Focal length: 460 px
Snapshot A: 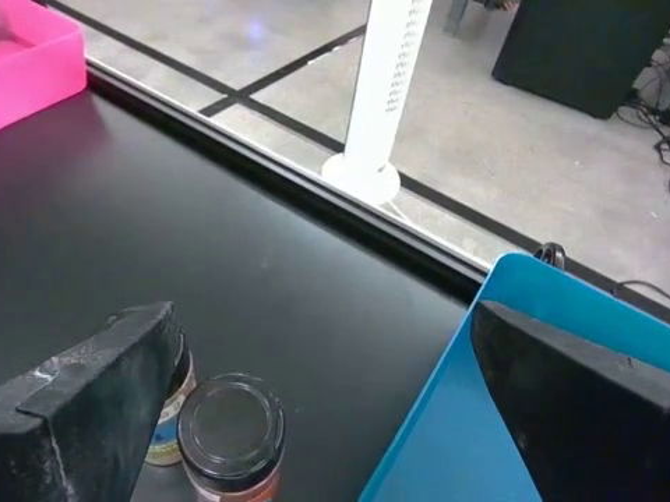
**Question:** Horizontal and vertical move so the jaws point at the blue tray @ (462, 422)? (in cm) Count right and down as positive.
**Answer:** [10.0, 15.2]

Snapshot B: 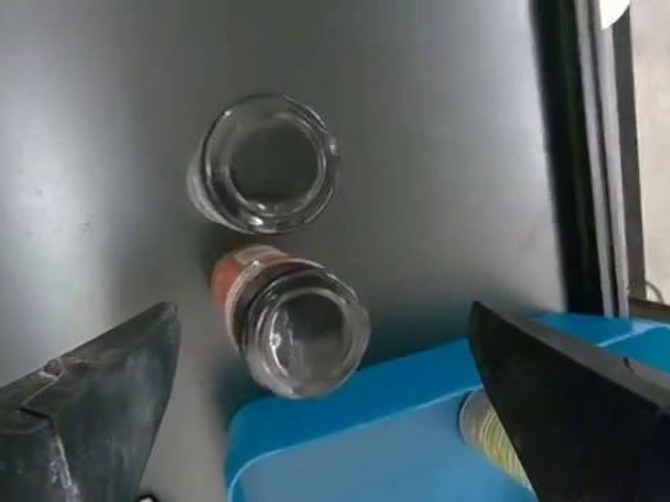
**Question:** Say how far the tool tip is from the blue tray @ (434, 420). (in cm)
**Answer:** 21.1

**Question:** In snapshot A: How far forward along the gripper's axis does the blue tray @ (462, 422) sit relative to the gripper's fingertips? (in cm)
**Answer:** 14.0

